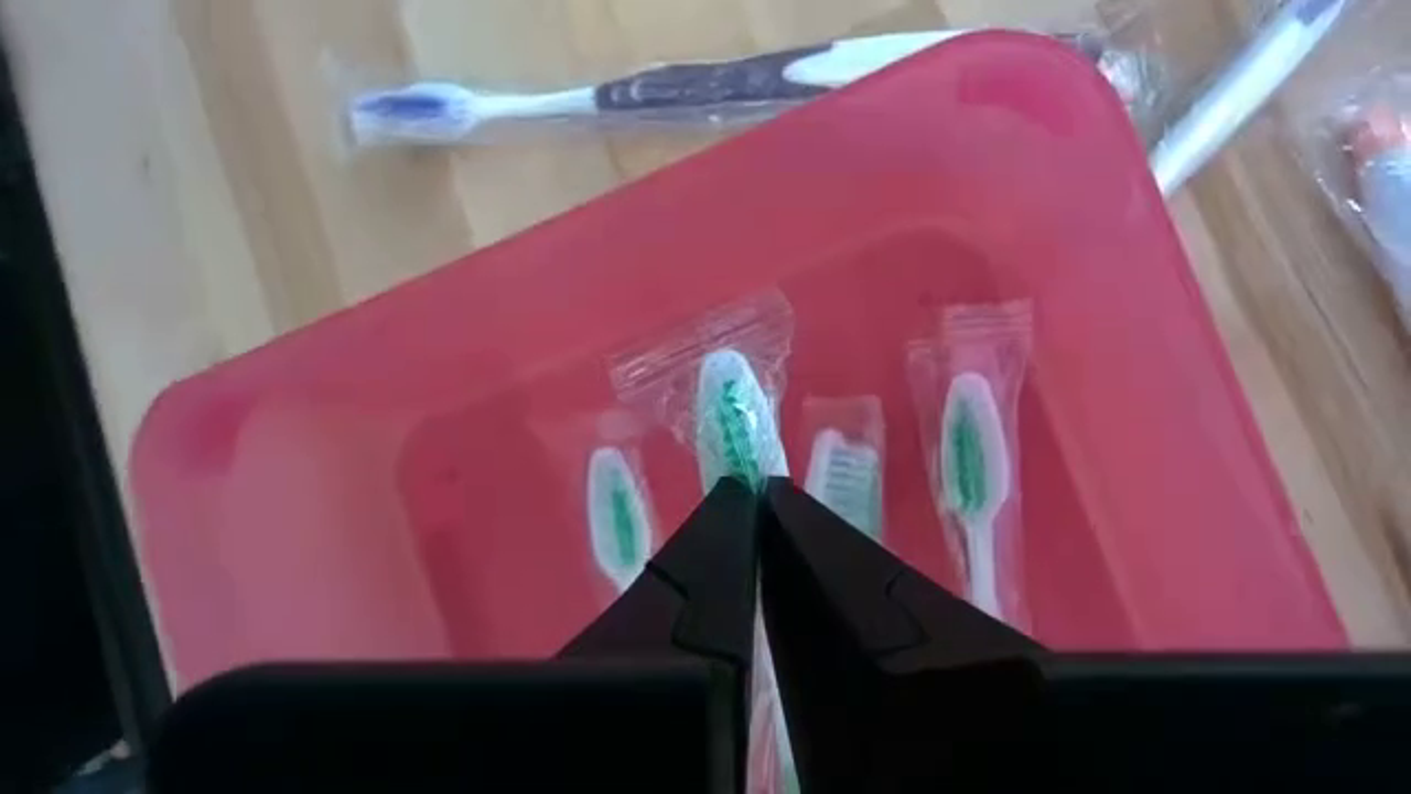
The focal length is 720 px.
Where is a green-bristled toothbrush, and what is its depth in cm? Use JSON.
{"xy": [977, 475], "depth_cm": 15.9}
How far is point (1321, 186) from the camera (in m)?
0.146
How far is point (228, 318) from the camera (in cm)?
21.5
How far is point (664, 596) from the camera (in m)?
0.068
